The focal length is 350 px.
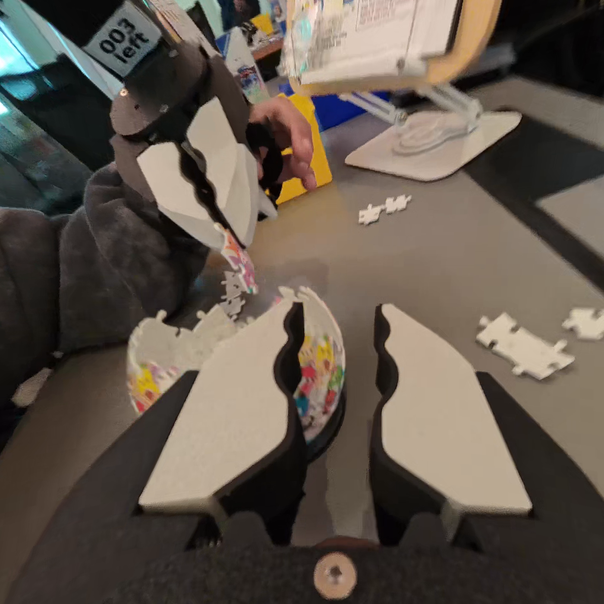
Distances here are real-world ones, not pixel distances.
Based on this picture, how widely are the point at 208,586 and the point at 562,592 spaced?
51 mm

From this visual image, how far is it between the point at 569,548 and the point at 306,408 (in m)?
0.140

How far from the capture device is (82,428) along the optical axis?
365mm

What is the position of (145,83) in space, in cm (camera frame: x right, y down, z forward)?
(-9.4, -13.4, 24.9)

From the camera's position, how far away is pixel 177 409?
0.081m

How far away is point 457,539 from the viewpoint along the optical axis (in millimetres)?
57

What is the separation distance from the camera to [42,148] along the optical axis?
4245mm

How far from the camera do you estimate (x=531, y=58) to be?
0.965 m

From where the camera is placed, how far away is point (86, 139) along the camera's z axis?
4.210 feet

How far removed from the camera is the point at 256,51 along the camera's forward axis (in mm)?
1812

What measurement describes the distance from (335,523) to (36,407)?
40.3 cm

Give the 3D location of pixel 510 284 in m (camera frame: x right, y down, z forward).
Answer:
(0.174, -0.012, 0.268)

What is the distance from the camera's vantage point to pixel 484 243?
0.316m

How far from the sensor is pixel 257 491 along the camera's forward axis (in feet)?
0.211

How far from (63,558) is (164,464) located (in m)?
0.019

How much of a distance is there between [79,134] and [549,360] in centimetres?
147.5

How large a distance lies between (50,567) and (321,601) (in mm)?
42

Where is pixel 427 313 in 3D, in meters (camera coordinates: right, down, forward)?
(0.110, 0.013, 0.284)
